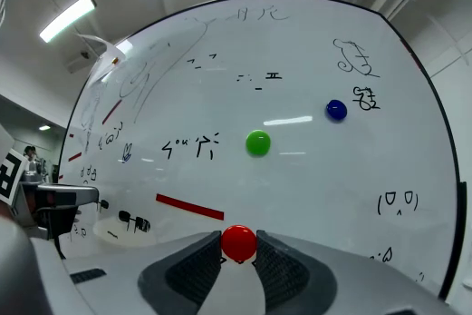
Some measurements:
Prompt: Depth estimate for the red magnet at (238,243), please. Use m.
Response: 0.104m

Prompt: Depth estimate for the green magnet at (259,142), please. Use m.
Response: 0.159m

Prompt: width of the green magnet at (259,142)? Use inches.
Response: 1.1in

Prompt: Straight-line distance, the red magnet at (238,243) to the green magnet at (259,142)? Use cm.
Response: 10.8cm

